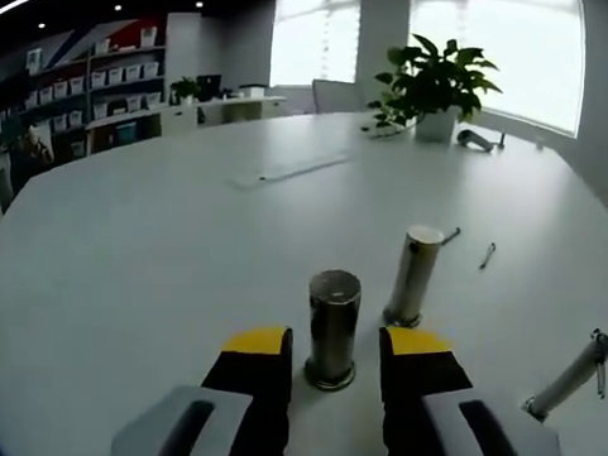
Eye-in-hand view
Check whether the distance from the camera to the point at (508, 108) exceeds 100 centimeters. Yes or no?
Yes

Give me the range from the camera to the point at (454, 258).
21.1 centimeters

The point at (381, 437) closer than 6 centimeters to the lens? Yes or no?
No

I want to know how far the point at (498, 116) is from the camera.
172.2 centimeters

